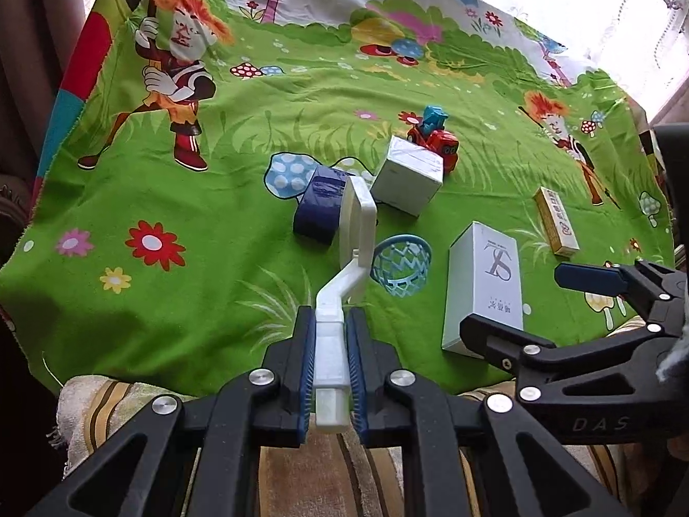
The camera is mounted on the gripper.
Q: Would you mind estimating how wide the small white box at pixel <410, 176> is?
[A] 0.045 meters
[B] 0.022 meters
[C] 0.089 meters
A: A
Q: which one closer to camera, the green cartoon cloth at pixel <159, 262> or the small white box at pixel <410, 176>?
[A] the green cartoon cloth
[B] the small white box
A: A
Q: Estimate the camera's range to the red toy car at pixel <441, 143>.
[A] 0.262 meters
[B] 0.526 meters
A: A
